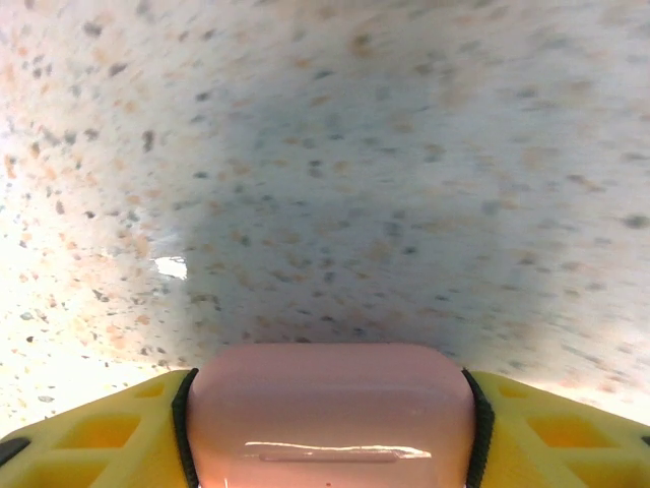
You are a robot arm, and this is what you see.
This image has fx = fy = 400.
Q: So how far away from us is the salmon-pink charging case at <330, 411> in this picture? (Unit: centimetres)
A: It's about 7.0 centimeters away.
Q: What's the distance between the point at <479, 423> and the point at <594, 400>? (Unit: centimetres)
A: Somewhere around 4.8 centimeters.
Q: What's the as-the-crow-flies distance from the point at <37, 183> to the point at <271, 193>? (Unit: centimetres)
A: About 5.2 centimeters apart.
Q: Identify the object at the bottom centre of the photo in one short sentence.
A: It is a glossy pink object with rounded corners, possibly a small case.
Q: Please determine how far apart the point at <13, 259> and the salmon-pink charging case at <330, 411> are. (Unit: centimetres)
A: About 8.3 centimeters apart.
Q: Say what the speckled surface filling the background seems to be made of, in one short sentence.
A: It seems to be made of terrazzo or a similar speckled stone.
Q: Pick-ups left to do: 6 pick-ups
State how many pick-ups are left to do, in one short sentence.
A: There are 6 pick-ups left to do.
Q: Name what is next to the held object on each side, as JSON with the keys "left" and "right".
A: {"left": "yellow gripper finger", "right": "yellow gripper finger"}
